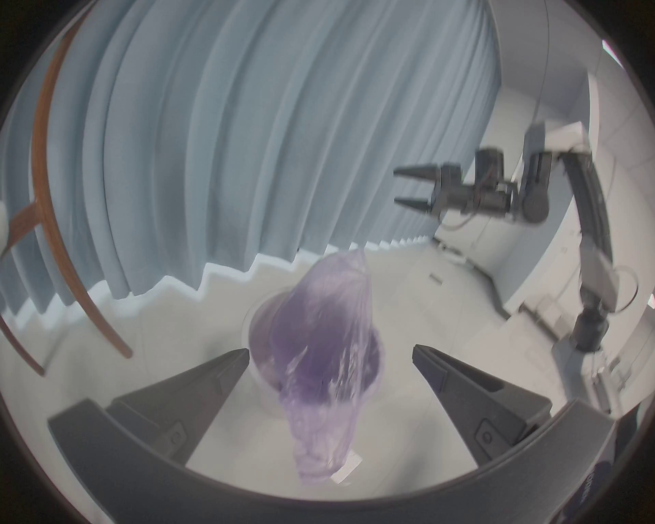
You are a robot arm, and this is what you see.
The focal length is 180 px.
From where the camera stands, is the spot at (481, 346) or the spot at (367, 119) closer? The spot at (367, 119)
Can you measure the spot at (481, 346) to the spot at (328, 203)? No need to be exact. 109 centimetres
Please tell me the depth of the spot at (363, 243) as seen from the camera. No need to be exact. 113 centimetres
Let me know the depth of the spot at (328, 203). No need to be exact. 72 centimetres
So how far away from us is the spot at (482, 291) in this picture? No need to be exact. 140 centimetres
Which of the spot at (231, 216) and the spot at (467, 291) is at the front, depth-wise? The spot at (231, 216)
